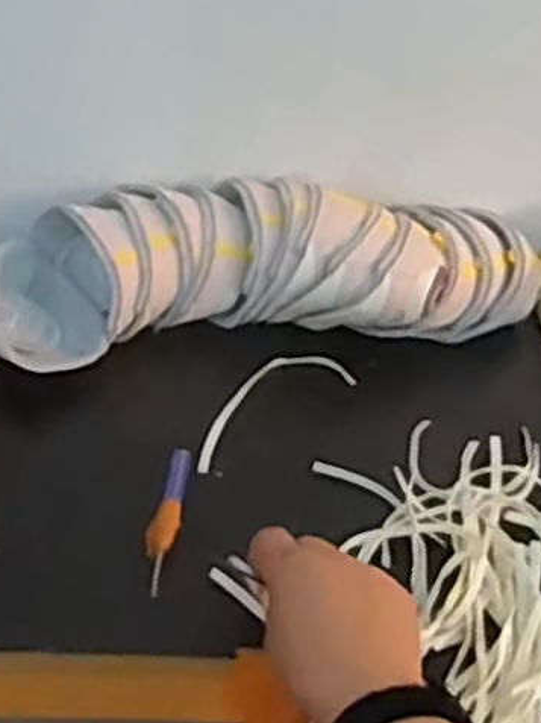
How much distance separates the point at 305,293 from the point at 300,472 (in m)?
0.147

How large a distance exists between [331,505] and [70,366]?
8.55 inches

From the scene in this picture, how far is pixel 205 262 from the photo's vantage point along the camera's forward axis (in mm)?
776

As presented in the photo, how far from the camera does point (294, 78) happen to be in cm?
82.4

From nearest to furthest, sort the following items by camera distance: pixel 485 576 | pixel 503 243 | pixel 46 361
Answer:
pixel 485 576
pixel 46 361
pixel 503 243

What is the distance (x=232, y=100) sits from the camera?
81.5cm

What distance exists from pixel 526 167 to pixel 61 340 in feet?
1.402

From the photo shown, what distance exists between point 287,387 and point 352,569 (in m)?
0.260

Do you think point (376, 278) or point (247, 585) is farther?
point (376, 278)

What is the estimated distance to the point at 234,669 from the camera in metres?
0.581

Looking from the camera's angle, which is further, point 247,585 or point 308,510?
point 308,510

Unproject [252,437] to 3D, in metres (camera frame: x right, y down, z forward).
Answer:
(-0.014, 0.056, 0.737)

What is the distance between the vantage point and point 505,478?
2.399ft

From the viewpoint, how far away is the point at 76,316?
0.803m

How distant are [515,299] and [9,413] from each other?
0.418m

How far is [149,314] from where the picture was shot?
0.782 m

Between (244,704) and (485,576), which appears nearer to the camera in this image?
(244,704)

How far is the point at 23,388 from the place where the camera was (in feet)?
2.312

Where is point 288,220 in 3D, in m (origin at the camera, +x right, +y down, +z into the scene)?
(0.013, -0.109, 0.780)

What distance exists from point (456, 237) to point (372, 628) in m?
0.390

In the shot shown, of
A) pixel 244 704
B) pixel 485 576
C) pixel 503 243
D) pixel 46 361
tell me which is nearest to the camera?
pixel 244 704

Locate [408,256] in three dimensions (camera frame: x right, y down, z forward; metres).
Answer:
(0.103, -0.080, 0.781)

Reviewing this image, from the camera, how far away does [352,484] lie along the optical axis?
0.721 m
